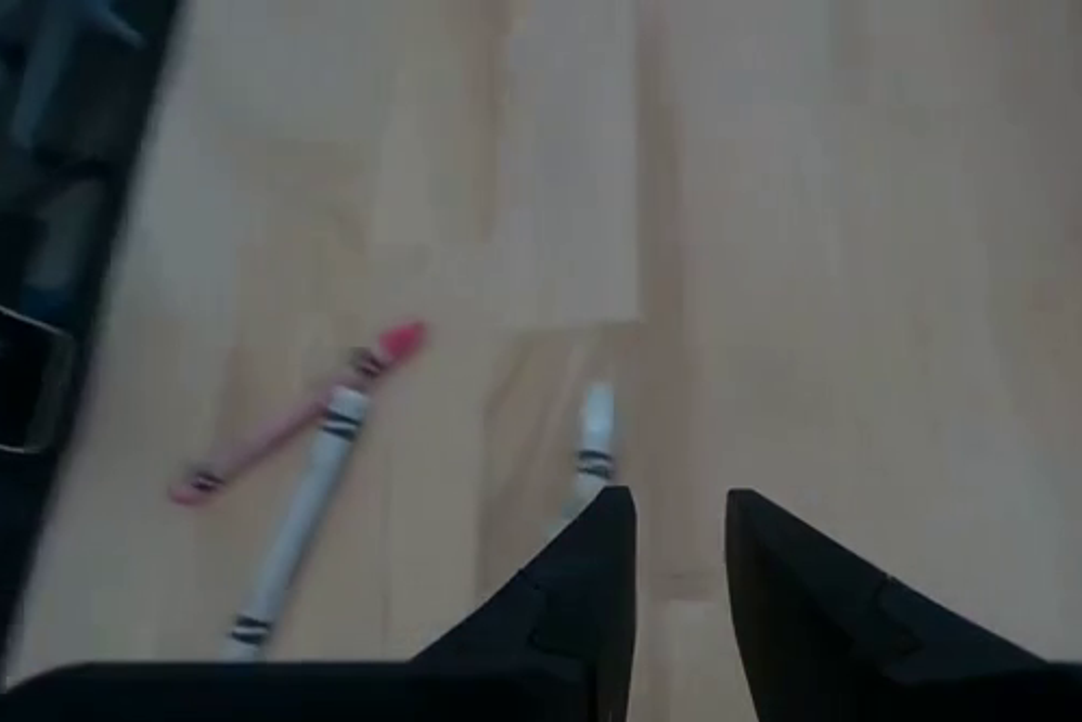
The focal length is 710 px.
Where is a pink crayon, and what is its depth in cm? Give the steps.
Pixel: (230, 462)
Endpoints: (177, 502), (424, 326)
Span in pixels = √((424 - 177)² + (502 - 326)²) = 303 px
True span ≈ 9.3 cm
Distance from the camera = focal length · true span / span in pixels = 710 · 9.3 / 303 = 21.8 cm
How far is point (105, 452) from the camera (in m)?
0.23
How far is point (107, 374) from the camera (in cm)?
24.1
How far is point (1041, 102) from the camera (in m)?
0.20
